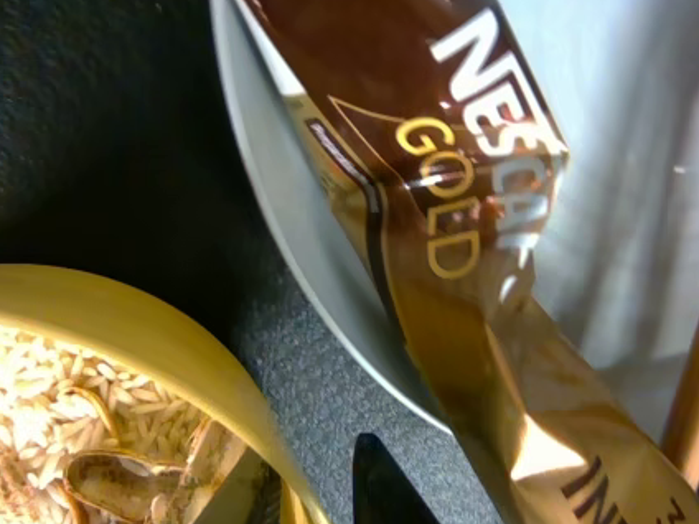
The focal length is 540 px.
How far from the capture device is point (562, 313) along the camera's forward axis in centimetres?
12.0

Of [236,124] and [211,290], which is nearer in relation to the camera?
[236,124]

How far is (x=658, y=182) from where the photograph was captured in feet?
0.37

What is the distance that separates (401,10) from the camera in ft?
0.23

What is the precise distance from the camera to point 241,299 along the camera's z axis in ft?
0.37

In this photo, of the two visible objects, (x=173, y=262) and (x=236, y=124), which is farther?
(x=173, y=262)

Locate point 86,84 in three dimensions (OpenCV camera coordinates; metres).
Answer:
(-0.048, -0.032, 0.095)

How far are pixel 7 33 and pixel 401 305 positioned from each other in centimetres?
8.3

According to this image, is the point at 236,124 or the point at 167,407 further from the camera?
the point at 167,407

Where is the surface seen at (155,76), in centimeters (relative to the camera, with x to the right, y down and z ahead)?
(-3.5, -3.4, 9.6)

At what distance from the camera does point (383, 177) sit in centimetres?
8.8

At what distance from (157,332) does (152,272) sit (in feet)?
0.06

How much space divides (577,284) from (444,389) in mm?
50

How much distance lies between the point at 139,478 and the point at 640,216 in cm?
11.8

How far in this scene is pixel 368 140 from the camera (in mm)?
83

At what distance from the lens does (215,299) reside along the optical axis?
0.11 metres

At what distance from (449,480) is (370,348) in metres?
0.06

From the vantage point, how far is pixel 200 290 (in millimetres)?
110

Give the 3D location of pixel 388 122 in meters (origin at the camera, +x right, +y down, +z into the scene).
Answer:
(0.006, -0.021, 0.080)

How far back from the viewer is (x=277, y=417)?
0.12m

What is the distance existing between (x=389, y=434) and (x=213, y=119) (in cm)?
8.2
